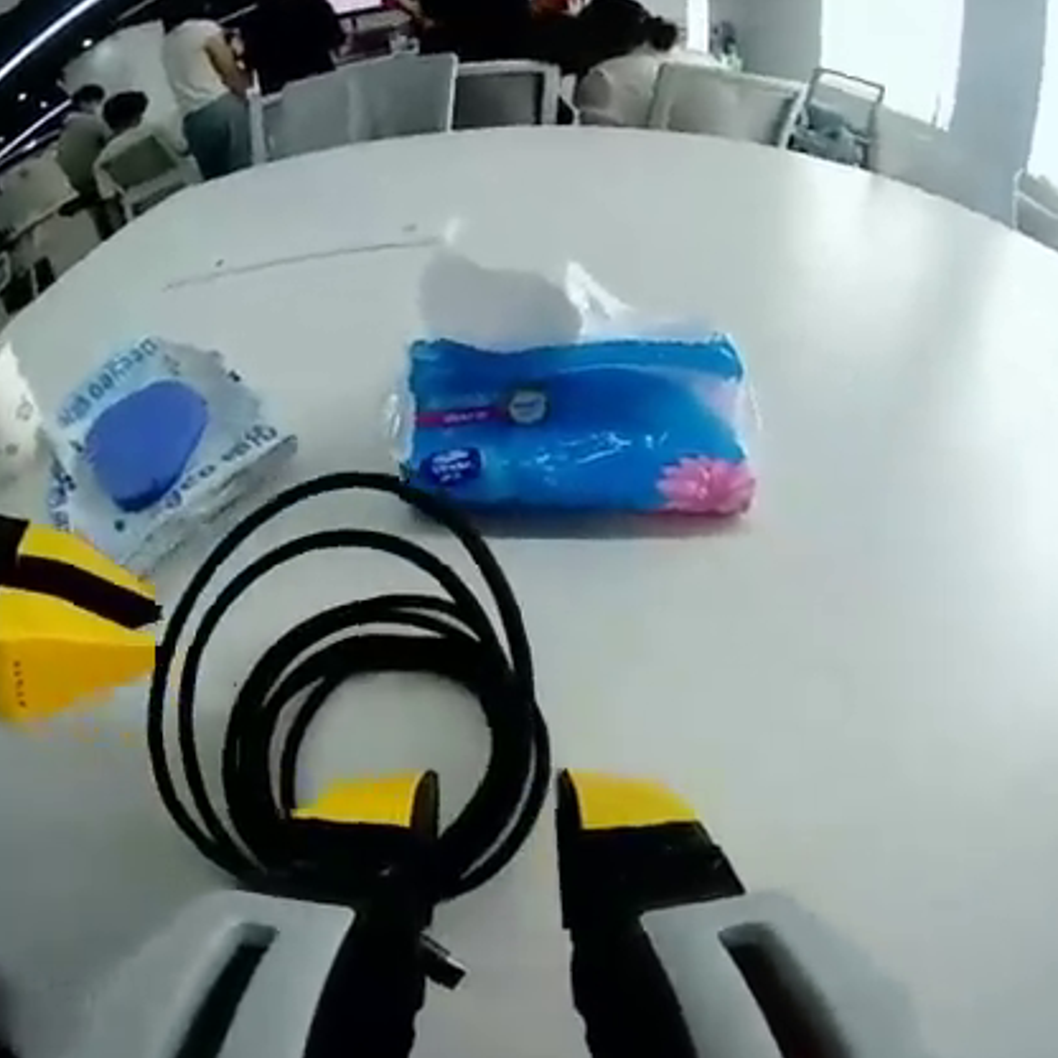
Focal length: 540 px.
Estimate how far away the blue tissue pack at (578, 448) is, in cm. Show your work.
Actual size ≈ 6.5 cm
Edge pixels: (578, 339), (578, 512)
Apparent size = 512 − 339 = 173 px
Distance = focal length × actual size ÷ apparent size = 540 × 6.5 ÷ 173 = 20.3 cm
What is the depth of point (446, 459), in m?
0.193
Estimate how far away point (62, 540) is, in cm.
12.8
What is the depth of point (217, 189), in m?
0.771
